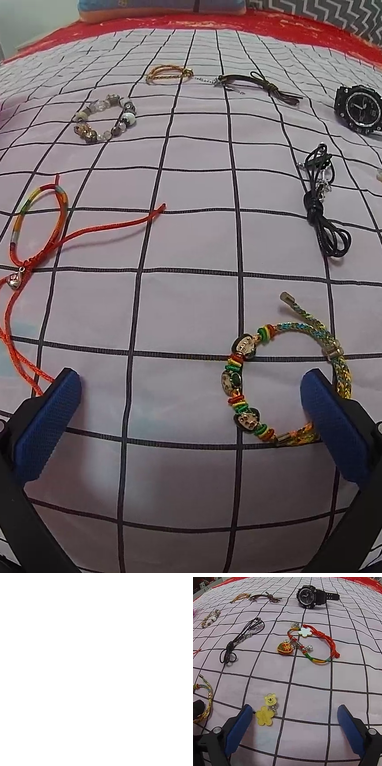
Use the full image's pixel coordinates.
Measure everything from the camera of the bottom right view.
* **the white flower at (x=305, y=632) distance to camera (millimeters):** 166
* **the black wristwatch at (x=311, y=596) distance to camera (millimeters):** 206
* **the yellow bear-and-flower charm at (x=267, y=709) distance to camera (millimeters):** 111
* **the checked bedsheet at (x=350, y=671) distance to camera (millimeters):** 130
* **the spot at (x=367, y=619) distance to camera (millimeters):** 203
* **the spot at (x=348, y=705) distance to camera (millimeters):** 109
